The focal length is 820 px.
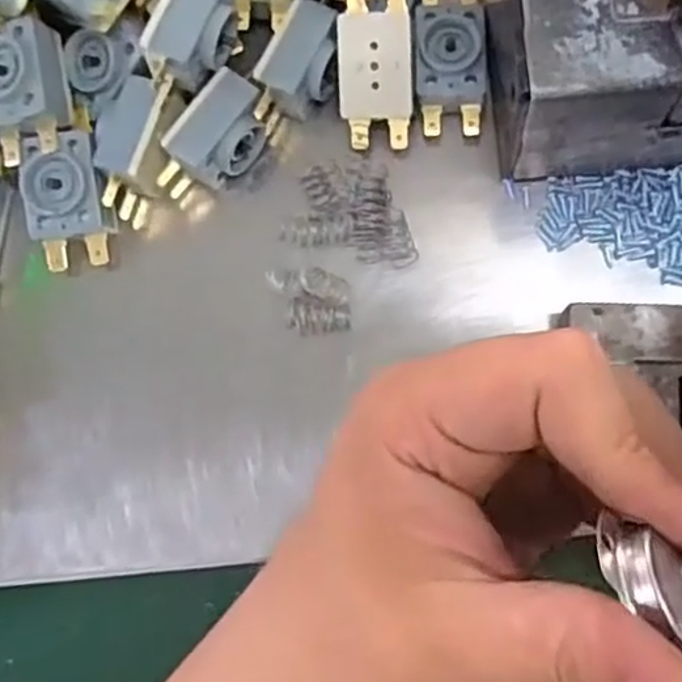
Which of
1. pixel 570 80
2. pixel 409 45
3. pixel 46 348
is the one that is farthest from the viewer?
pixel 46 348

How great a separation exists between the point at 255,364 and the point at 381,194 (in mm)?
76

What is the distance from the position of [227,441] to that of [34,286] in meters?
0.096

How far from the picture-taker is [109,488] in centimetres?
30.4

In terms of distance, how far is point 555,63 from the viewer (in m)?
0.223

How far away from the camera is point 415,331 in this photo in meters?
0.300

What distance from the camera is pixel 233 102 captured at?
29.4cm

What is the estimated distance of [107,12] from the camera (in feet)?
0.933

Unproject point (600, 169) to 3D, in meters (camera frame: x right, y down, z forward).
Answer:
(0.096, -0.064, 0.293)

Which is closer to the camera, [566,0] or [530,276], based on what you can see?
[566,0]

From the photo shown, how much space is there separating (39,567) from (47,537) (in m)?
0.010

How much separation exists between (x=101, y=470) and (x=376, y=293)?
11.5 cm

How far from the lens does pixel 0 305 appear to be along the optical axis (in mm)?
323

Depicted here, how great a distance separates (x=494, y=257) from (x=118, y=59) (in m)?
0.154

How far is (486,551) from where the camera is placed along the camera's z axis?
0.564 feet

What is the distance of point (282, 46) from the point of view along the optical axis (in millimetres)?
294

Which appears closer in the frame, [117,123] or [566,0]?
[566,0]

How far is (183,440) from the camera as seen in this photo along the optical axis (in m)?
0.302

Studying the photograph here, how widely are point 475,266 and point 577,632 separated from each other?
17.7 cm

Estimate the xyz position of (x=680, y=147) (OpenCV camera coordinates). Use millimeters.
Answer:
(124, -71, 285)

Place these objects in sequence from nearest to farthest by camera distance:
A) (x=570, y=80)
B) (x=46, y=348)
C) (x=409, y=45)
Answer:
(x=570, y=80), (x=409, y=45), (x=46, y=348)

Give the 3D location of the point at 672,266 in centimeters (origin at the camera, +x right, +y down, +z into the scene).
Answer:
(12.1, -2.7, 28.8)
